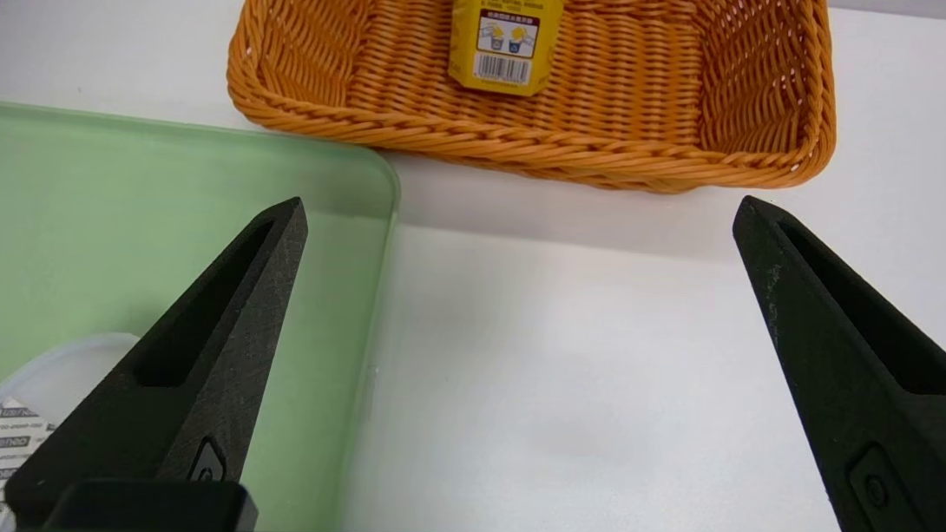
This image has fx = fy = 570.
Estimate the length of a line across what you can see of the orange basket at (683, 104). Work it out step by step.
Actual span ≈ 29.8 cm
Edge pixels: (229, 58), (830, 58)
Span in pixels = 830 - 229 = 601 px
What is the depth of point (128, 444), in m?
0.063
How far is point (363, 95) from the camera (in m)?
0.360
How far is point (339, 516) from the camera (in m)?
0.282
